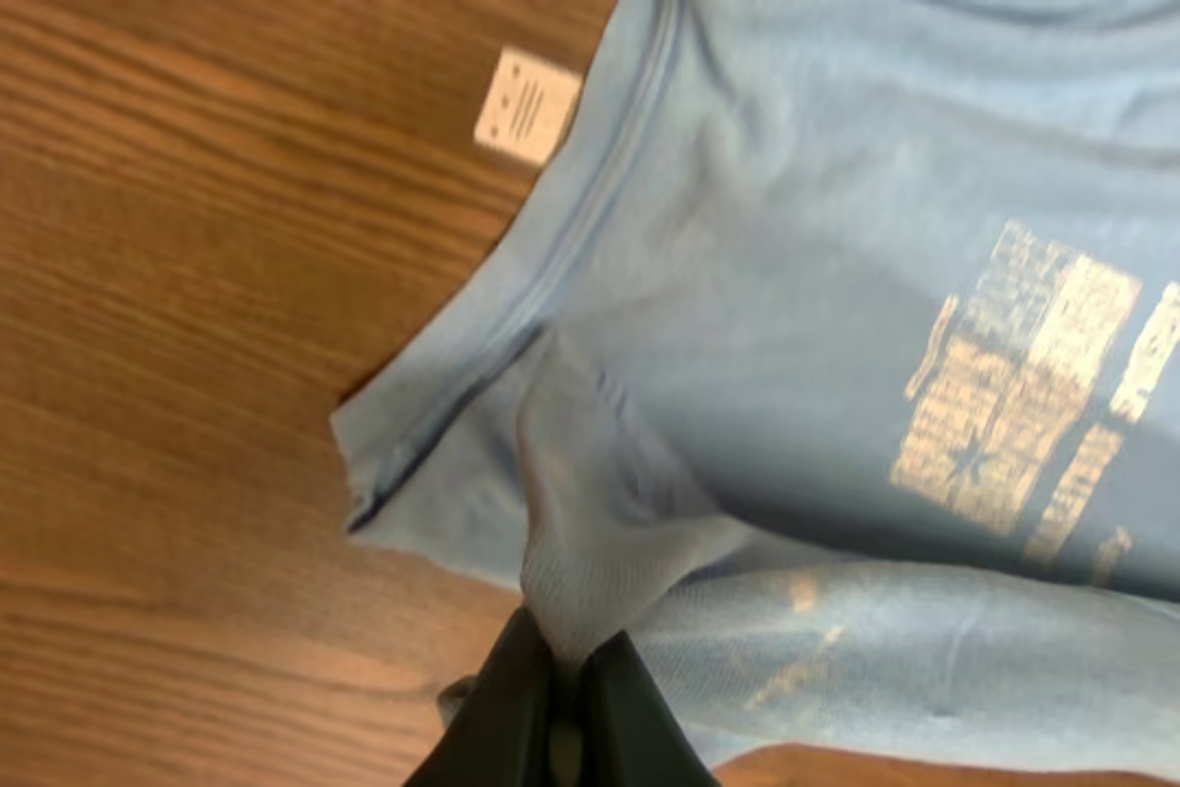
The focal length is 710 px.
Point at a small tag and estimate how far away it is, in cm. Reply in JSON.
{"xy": [532, 99], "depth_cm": 20.1}
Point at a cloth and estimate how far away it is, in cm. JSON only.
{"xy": [822, 405], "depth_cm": 22.1}
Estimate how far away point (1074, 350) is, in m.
0.222
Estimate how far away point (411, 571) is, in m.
0.229
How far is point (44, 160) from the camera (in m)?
0.199
